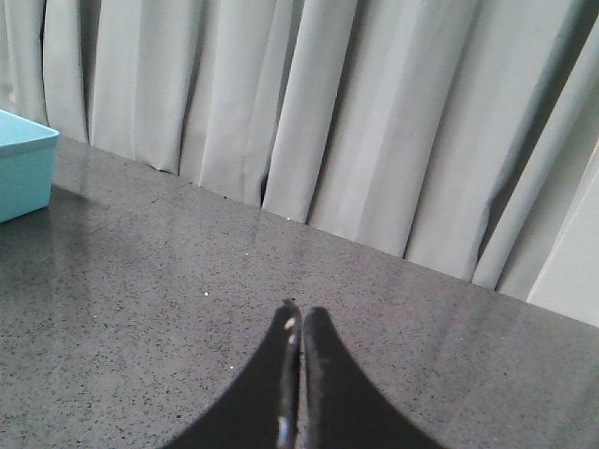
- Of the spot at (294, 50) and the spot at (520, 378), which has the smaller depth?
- the spot at (520, 378)
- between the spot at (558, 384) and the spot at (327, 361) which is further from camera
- the spot at (558, 384)
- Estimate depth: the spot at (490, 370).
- 20.4 inches
